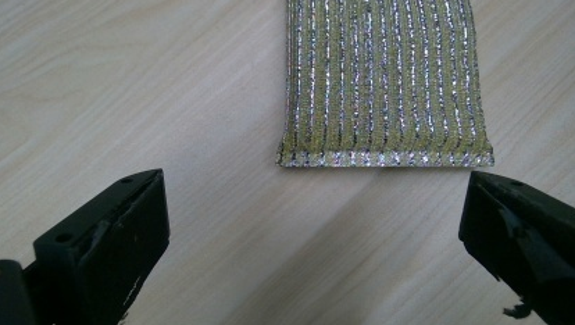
From the lens, the spot at (417, 103) is about 142 millimeters away.
From the lens, the spot at (554, 85) is about 153 millimeters away.
From the lens, the spot at (452, 159) is about 137 millimeters away.
From the lens, the spot at (289, 274) is about 132 millimeters away.
From the lens, the spot at (318, 184) is about 141 millimeters away.
From the lens, the spot at (500, 240) is about 74 millimeters away.
